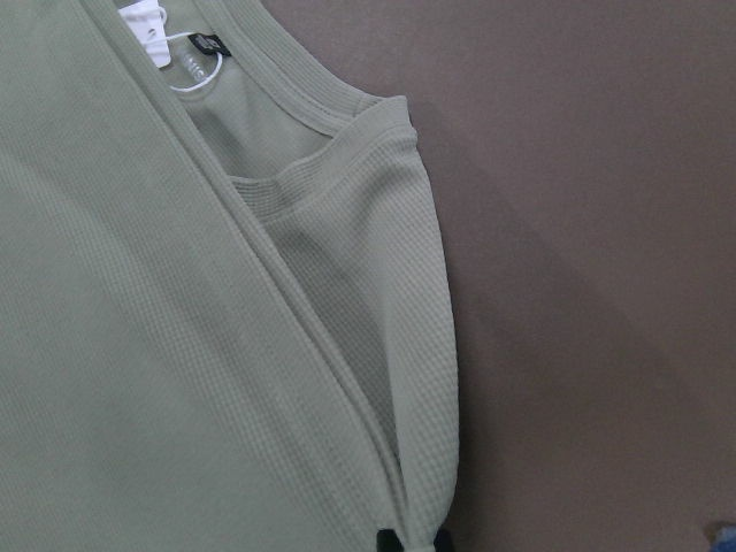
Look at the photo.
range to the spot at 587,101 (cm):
22
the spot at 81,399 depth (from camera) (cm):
23
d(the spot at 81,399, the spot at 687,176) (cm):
27
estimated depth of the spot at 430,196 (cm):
22
